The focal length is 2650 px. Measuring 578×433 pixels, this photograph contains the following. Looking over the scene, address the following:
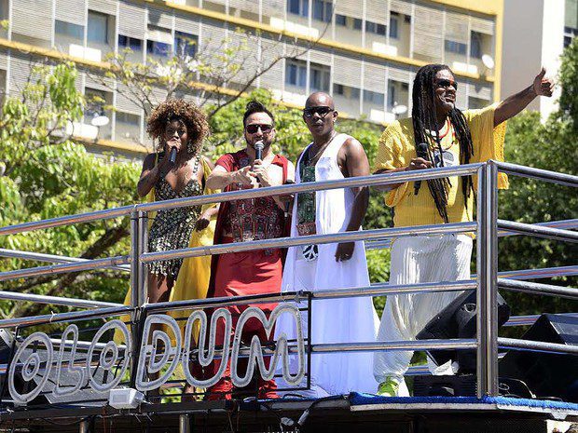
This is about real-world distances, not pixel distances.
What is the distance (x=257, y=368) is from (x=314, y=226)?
5.94ft

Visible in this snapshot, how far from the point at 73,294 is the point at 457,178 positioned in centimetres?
2207

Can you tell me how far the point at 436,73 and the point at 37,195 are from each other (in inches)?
885

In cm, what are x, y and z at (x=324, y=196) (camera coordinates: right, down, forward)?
(22, -12, 1611)

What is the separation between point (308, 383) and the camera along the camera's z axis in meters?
13.5

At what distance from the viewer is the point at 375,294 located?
1346 cm

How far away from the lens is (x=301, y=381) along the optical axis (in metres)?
13.6

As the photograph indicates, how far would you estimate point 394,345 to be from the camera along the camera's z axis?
13.1m

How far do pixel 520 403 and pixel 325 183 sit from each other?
204 centimetres

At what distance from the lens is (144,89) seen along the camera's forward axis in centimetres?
4329

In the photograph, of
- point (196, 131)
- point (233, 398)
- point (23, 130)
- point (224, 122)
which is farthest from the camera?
point (224, 122)

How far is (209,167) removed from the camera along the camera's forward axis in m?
18.1

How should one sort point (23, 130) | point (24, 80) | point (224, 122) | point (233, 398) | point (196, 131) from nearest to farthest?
point (233, 398), point (196, 131), point (23, 130), point (224, 122), point (24, 80)

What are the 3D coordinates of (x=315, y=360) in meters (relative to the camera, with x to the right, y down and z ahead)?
(0.16, 0.85, 15.59)

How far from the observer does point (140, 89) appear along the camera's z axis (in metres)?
42.9

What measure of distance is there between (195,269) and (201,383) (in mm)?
3403

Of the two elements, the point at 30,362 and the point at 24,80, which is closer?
the point at 30,362

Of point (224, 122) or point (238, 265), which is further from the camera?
point (224, 122)

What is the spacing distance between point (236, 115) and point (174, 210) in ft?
87.0

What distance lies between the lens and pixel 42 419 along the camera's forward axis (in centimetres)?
1585

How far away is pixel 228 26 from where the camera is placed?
76.4 metres

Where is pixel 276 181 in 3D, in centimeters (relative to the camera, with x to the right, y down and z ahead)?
(-8, -23, 1688)

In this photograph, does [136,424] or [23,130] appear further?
[23,130]
